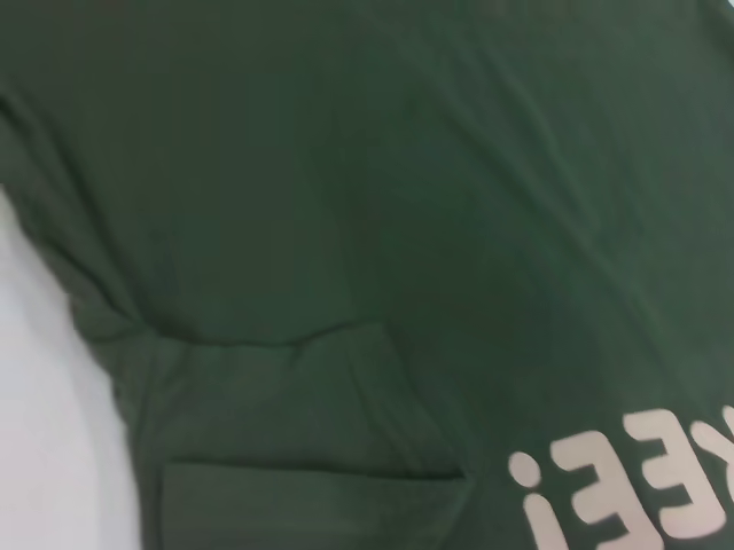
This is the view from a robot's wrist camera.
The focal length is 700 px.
Please identify which of pixel (512, 211) and pixel (463, 360) is nearest the camera. Use a full sentence.
Answer:
Weighing pixel (512, 211) against pixel (463, 360) for camera distance, the nearer is pixel (463, 360).
distance from camera to pixel (451, 394)? Answer in millimeters. Use a full sentence.
Answer:
From the look of it, pixel (451, 394) is 280 mm from the camera.
What is the true 3D distance from pixel (599, 150) to pixel (463, 360)? Answer in millimeters. Use a full sentence.
Answer:
A straight line from pixel (599, 150) to pixel (463, 360) would be 168 mm long.
